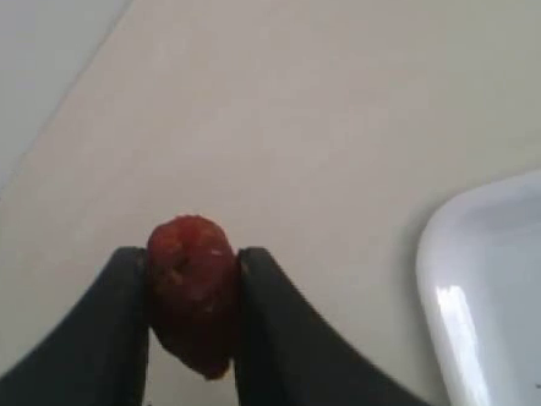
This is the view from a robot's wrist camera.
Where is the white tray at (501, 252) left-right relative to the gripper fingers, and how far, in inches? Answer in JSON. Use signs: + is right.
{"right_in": 4.0}
